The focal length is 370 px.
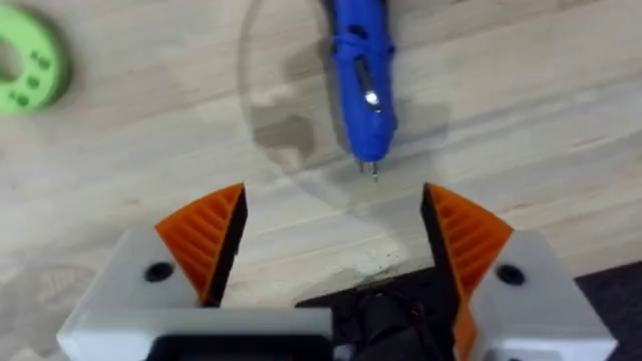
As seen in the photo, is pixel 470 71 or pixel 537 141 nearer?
pixel 470 71

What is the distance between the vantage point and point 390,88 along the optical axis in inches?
12.71

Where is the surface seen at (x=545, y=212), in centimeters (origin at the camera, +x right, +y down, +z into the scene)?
(24.8, 4.2, 41.5)

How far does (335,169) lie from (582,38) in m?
0.270

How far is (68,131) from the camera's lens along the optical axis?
0.344m

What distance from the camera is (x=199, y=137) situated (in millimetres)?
356

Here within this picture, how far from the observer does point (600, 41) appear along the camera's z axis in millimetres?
356

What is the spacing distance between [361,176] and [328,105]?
0.082 meters

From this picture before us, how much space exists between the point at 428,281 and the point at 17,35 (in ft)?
1.480

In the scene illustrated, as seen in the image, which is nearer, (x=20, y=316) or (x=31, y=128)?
(x=31, y=128)

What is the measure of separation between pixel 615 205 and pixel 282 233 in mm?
379

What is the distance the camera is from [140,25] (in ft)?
1.048

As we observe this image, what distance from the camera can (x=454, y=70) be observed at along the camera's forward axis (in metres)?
0.354

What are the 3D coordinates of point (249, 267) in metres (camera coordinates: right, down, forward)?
(-0.085, 0.103, 0.409)

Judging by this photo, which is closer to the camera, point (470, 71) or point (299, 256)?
point (470, 71)

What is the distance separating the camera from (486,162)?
1.276ft

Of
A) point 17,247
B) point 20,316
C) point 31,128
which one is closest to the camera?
point 31,128

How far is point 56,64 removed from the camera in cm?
30.6

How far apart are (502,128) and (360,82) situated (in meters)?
0.169

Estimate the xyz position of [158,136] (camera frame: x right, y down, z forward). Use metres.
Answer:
(-0.160, -0.036, 0.353)

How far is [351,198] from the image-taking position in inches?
15.38

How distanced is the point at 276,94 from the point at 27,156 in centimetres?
24.4

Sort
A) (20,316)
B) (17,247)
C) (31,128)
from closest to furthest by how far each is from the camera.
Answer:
(31,128)
(17,247)
(20,316)
